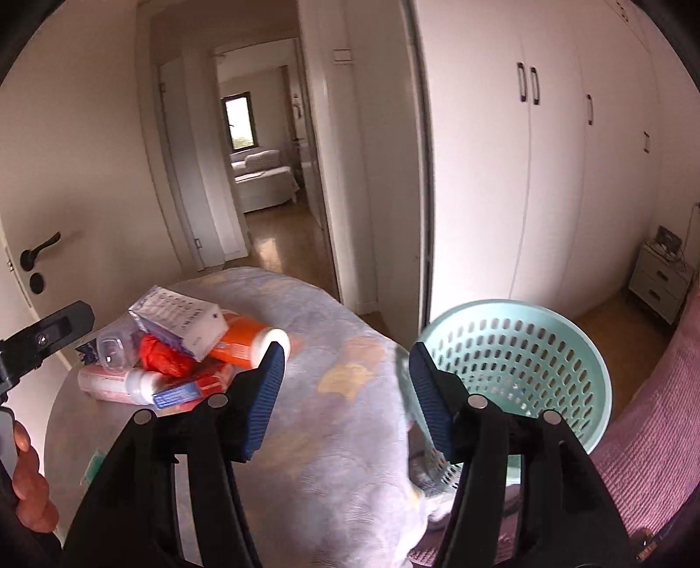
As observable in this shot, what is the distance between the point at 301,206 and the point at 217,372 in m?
3.44

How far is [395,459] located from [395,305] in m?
0.93

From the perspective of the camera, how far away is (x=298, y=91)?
204.9cm

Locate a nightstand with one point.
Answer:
[661, 284]

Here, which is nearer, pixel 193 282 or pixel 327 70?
pixel 193 282

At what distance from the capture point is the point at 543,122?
1.723ft

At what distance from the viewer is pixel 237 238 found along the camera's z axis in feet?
7.45

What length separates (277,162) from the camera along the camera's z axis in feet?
13.06

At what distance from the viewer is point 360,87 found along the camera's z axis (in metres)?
0.83

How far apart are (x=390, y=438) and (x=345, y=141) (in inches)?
42.03

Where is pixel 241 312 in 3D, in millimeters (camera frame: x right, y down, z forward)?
(-154, 41, 369)

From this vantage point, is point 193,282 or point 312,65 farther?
point 312,65

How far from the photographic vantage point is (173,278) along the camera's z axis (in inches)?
40.81

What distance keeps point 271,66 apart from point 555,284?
480.6 centimetres

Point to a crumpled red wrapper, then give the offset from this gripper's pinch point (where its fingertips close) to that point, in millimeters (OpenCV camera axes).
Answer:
(164, 356), offset (-202, 43, 110)

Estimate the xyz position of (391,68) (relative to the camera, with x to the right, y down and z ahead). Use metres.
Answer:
(0.114, -0.564, 0.536)

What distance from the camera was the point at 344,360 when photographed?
0.914ft

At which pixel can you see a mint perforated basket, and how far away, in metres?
[525,358], 0.351 metres

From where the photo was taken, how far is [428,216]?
0.65 meters

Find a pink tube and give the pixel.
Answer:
(118, 382)

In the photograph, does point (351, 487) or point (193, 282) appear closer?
point (351, 487)

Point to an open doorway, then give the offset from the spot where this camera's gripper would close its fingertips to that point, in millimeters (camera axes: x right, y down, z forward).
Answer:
(263, 197), offset (-1148, -1206, 3274)

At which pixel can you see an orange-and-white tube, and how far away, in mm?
(250,339), 254 mm
